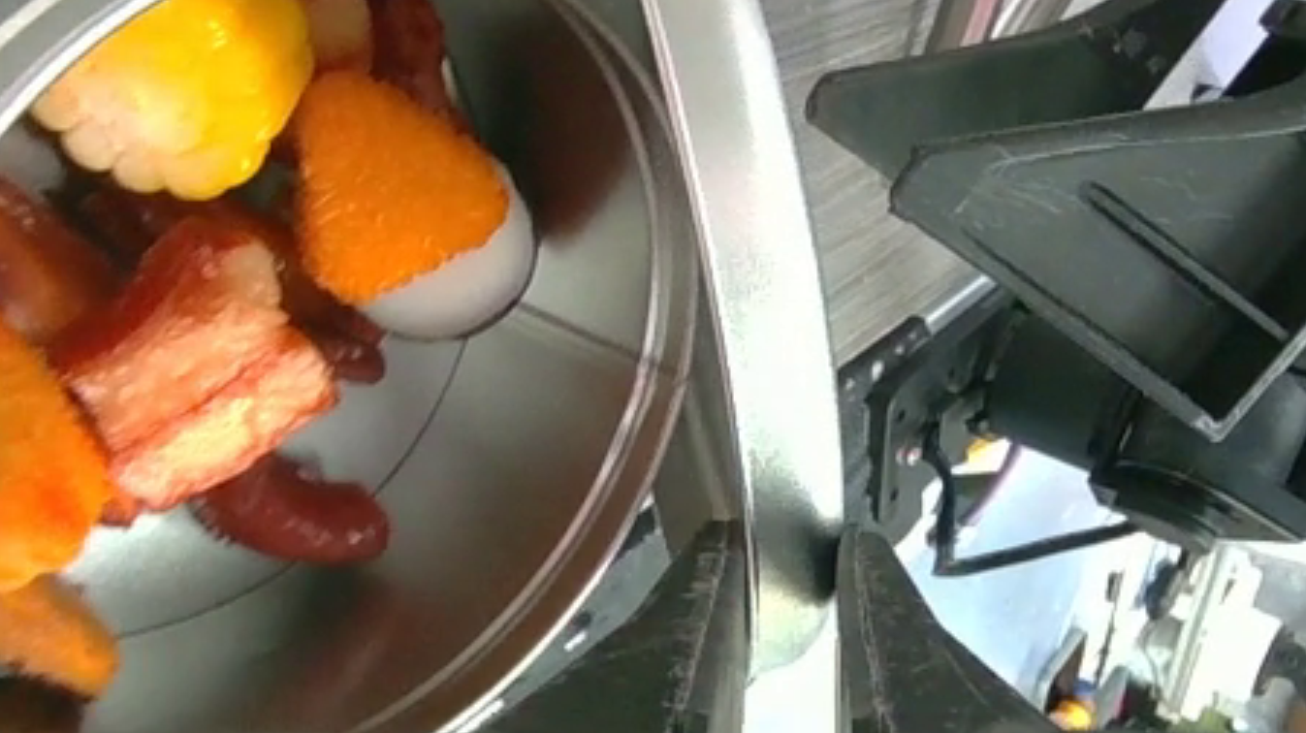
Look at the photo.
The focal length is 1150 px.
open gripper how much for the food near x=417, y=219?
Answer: It measures about 42 millimetres.
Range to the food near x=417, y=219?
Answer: 176 millimetres.
